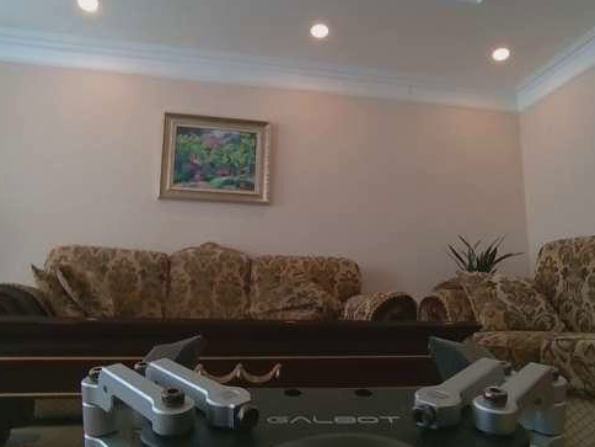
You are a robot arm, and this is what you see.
<question>At what distance from the camera does the table seen at 53,350 appear? A rough figure will do.</question>
<answer>1.2 m.</answer>
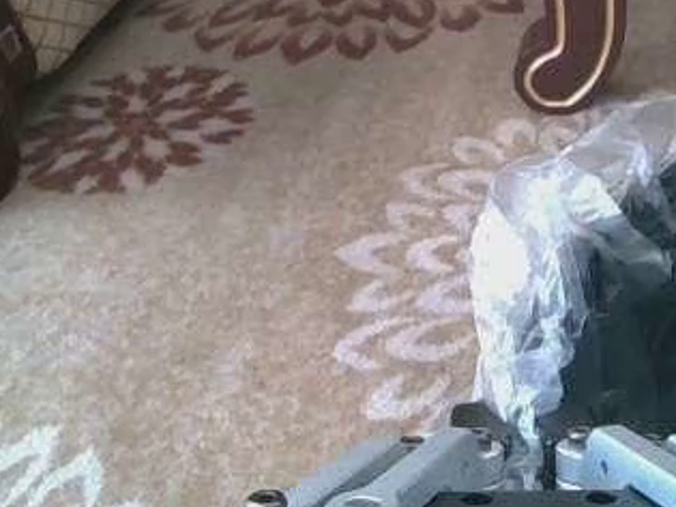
<question>At what distance from the camera does the spot at pixel 393,175 appear? A rough figure will do.</question>
<answer>0.7 m.</answer>
